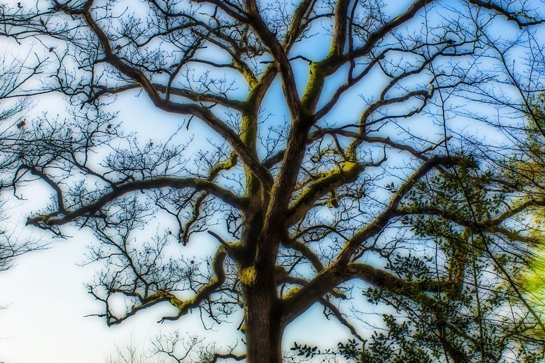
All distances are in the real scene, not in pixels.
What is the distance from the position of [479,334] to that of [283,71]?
12.1 feet

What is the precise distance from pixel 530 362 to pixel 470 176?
1310 mm

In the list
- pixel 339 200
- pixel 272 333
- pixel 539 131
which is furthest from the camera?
pixel 339 200

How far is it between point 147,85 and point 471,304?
472 centimetres

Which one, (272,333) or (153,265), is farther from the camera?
(153,265)

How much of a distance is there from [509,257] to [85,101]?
19.4ft

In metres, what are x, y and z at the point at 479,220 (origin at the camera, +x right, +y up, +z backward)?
(1.43, -0.27, -3.57)

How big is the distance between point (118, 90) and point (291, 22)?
2.81 metres

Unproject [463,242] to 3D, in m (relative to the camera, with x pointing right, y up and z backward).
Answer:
(1.33, -0.43, -3.59)

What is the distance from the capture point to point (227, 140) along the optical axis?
23.3ft

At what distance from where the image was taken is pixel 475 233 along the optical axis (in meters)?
3.75

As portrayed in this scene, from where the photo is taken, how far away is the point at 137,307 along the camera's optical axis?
8.39 meters

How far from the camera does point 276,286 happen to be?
7.60 m

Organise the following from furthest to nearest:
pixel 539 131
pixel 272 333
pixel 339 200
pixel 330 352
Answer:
pixel 339 200
pixel 272 333
pixel 330 352
pixel 539 131

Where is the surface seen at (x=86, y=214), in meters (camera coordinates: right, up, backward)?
(-2.60, -0.47, -7.48)

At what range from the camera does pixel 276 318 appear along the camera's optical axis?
23.0 feet

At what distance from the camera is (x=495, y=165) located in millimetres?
3771

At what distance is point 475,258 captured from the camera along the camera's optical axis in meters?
3.58

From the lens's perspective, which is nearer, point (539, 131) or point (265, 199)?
point (539, 131)

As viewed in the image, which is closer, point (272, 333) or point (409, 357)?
point (409, 357)

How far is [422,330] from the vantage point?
3.69m

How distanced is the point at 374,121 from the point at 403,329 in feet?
10.2

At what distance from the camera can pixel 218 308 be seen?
28.3 ft
